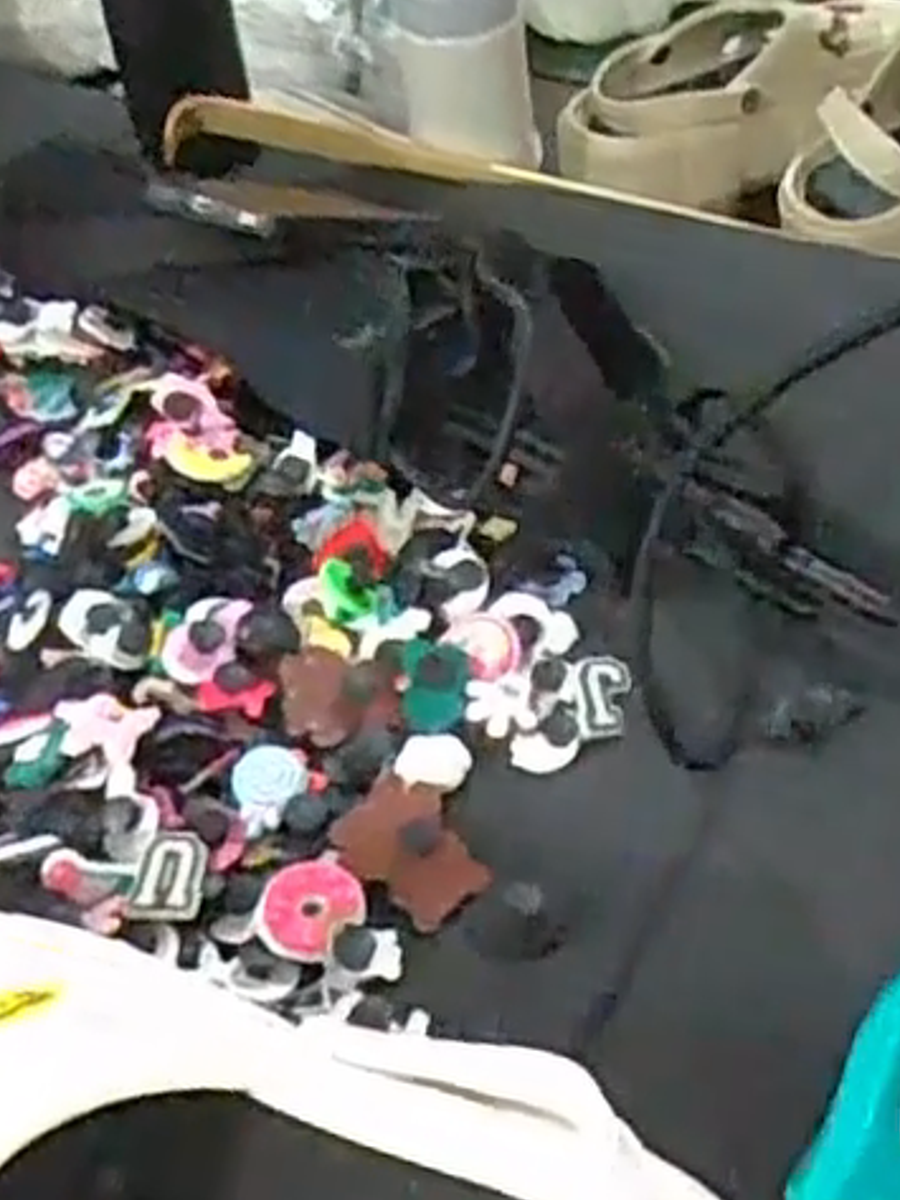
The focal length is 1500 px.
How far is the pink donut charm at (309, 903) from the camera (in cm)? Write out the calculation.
Edge pixels: (254, 911), (366, 911)
Real size ~ 3.1 cm
Size in pixels = 366 - 254 = 112 px
Distance = focal length * real size / size in pixels = 1500 * 3.1 / 112 = 41.5 cm
